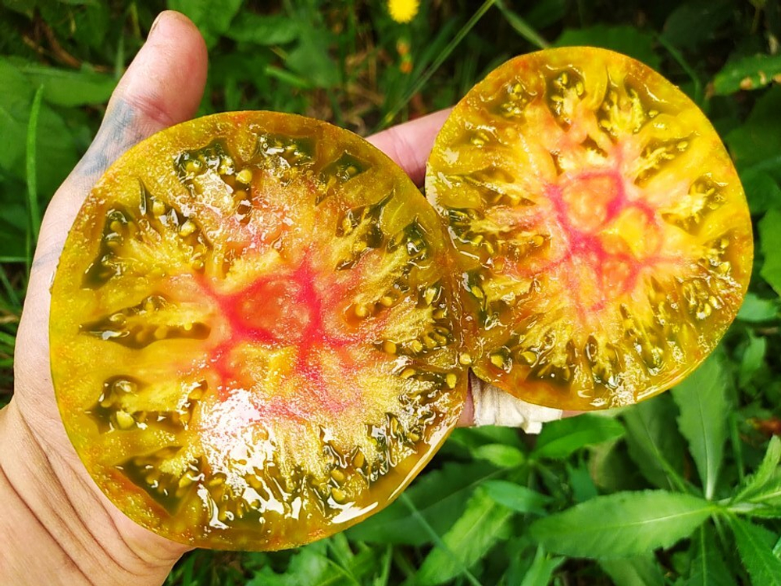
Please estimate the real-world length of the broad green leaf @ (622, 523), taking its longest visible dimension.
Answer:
Roughly 6.3 cm.
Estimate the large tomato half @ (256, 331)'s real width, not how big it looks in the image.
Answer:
Roughly 12.7 cm.
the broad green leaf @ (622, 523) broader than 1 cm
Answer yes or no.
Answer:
Yes.
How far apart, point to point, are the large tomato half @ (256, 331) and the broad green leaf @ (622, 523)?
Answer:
Roughly 14.4 cm.
